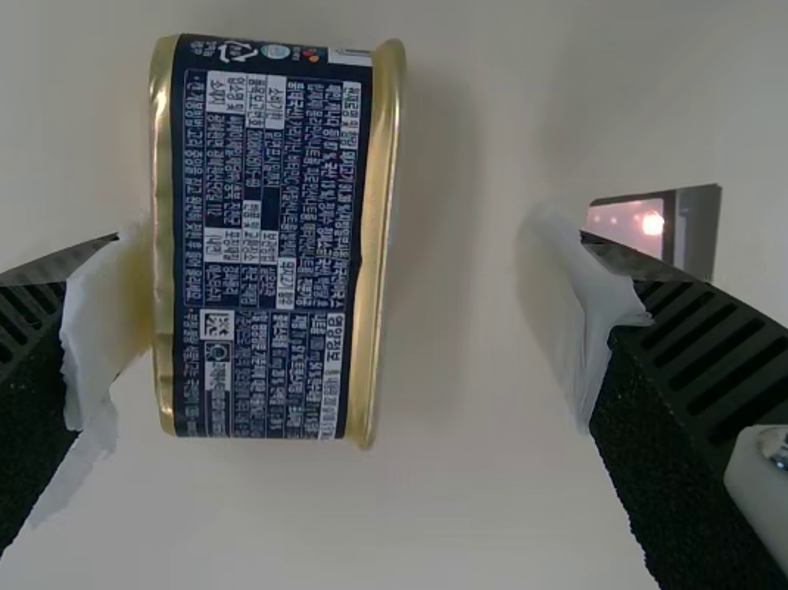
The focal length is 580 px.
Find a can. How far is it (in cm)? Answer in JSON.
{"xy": [276, 136], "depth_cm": 10.7}
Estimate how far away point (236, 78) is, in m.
0.104
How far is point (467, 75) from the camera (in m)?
0.166
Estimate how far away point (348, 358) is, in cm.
12.2
